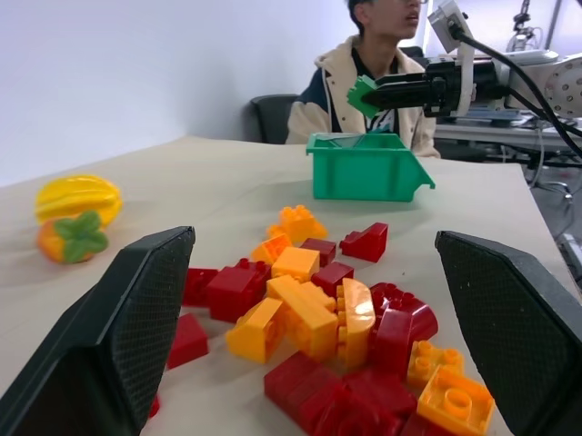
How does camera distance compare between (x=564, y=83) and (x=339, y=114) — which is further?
(x=339, y=114)

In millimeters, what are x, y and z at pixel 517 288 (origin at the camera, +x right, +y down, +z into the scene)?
(44, 13, 69)

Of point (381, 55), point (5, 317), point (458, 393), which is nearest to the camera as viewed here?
point (458, 393)

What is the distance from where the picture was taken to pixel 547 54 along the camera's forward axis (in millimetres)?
351

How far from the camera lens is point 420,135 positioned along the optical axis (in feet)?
3.108

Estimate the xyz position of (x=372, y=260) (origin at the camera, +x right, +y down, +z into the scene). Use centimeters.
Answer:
(7.8, 3.9, 34.8)

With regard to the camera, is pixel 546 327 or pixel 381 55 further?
pixel 381 55

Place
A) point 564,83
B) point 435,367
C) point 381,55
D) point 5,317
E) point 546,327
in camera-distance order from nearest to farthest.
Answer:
1. point 546,327
2. point 435,367
3. point 5,317
4. point 564,83
5. point 381,55

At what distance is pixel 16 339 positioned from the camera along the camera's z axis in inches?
9.84

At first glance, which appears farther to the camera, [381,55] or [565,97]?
[381,55]

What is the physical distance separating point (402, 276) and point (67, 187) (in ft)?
1.167

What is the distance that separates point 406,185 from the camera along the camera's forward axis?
480 mm

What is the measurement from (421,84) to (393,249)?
7.10 inches

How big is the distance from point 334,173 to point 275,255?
208 millimetres

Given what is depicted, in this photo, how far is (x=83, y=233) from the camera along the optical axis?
33.3 centimetres

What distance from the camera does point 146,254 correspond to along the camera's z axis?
0.074 meters

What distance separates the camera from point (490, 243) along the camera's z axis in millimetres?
86

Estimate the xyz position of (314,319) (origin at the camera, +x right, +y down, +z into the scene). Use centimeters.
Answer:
(1.4, 6.2, 22.3)

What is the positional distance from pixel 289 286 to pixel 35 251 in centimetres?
28.7

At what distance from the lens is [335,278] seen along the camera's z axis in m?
0.265

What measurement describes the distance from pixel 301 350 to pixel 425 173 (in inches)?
12.61

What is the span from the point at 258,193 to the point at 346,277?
293 millimetres

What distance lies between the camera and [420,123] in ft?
3.104
